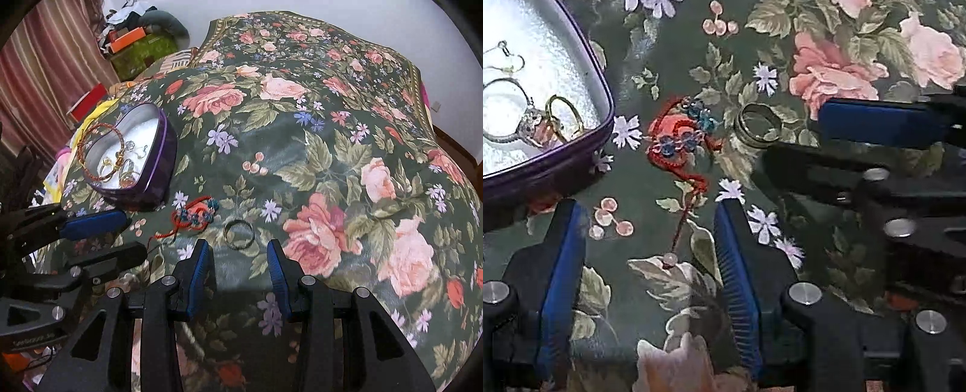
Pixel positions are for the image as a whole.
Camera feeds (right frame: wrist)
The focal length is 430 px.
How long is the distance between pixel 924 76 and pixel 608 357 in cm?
20.3

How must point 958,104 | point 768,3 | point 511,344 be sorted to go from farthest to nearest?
point 768,3
point 958,104
point 511,344

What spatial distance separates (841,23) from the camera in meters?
0.225

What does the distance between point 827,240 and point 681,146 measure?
7.1 centimetres

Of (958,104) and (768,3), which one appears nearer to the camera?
(958,104)

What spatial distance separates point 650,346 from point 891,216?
81 mm

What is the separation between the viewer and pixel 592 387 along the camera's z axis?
11.7 centimetres

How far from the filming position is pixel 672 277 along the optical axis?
0.142m

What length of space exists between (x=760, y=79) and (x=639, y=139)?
0.067m

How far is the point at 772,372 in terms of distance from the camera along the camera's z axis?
0.244ft

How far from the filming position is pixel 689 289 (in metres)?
0.143

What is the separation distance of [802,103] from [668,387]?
0.141 metres

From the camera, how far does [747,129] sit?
0.605 ft

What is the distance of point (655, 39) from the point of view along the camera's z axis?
170 millimetres

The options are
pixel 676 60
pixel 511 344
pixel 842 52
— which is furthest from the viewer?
pixel 842 52

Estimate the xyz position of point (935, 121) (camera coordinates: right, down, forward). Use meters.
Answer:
(0.085, -0.025, 0.156)

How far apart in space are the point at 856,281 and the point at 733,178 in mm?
68

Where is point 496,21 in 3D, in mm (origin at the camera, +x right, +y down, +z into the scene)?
(-78, -58, 123)

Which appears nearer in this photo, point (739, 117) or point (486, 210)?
point (486, 210)

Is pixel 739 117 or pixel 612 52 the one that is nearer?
pixel 612 52

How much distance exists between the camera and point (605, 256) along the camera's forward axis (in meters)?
0.136

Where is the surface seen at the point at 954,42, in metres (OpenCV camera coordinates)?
(0.142, -0.082, 0.220)

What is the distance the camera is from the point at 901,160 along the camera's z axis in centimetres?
19.7
